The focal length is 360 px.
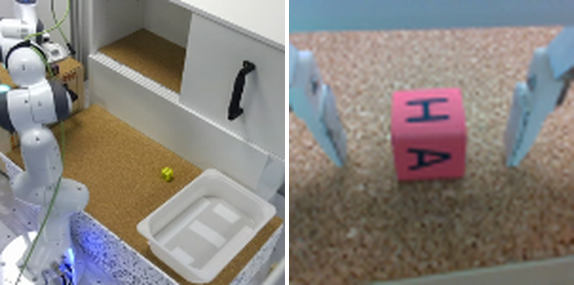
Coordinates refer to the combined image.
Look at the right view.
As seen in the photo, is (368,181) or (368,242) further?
(368,181)

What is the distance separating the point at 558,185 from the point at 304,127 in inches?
5.88

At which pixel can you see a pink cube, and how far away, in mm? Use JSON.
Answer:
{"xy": [433, 137], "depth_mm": 165}

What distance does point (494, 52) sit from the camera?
26.4 cm

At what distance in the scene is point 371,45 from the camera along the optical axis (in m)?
0.275

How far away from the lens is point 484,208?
0.576ft

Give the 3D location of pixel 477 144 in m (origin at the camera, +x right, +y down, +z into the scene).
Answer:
(0.024, 0.001, 0.204)

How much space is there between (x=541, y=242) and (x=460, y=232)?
3.7 centimetres

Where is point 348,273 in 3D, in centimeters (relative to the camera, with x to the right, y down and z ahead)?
(-3.8, 5.7, 15.6)

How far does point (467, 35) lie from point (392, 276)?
195 millimetres

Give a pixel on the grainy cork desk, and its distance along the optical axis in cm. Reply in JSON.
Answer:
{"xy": [433, 228], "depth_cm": 16.9}

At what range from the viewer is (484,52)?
26.5cm

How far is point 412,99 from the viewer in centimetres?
17.9

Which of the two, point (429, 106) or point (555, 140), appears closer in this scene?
point (429, 106)

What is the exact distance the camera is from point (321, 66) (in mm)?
259

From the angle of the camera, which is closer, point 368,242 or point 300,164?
point 368,242

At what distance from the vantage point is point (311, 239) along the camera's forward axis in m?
0.167

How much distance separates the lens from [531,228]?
168 mm

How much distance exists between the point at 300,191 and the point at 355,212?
0.032 m
